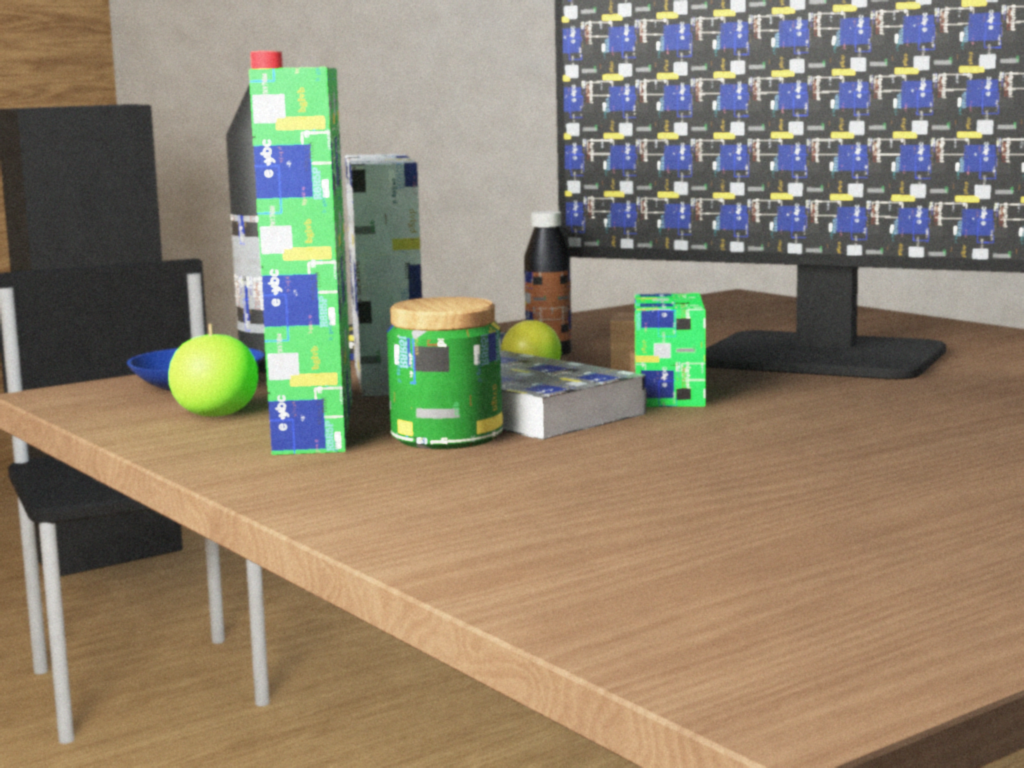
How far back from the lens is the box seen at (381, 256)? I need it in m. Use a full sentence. The box seen at (381, 256) sits 1.37 m from the camera.
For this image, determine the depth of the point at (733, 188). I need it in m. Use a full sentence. Seen from the camera, the point at (733, 188) lies at a depth of 1.52 m.
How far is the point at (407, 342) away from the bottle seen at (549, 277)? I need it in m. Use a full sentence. The Euclidean distance from the point at (407, 342) to the bottle seen at (549, 277) measures 0.40 m.
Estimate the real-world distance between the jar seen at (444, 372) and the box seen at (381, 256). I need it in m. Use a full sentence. In the real scene, the jar seen at (444, 372) and the box seen at (381, 256) are separated by 0.23 m, point to point.
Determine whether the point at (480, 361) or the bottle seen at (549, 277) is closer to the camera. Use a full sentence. Of the point at (480, 361) and the bottle seen at (549, 277), the one in front from the camera's view is the point at (480, 361).
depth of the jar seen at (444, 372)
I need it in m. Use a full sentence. The depth of the jar seen at (444, 372) is 1.18 m.
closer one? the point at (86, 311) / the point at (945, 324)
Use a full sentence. The nearer to the camera, of the point at (86, 311) and the point at (945, 324), is the point at (945, 324).
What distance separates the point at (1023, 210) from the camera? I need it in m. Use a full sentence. The point at (1023, 210) sits 1.41 m from the camera.
